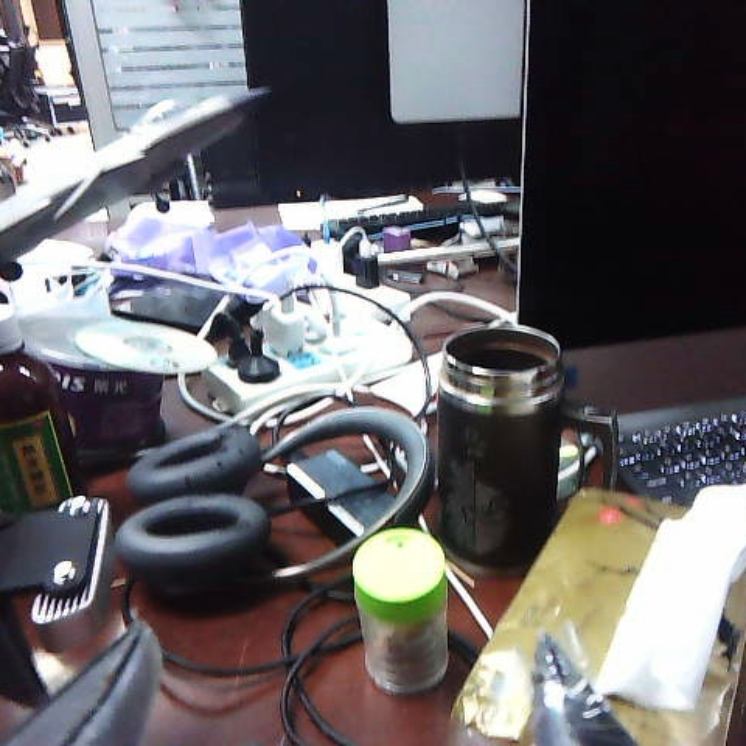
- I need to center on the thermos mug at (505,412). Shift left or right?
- Right.
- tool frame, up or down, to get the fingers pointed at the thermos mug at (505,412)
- The gripper should go down.
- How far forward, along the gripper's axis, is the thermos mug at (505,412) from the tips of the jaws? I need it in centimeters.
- Around 29.0 centimeters forward.
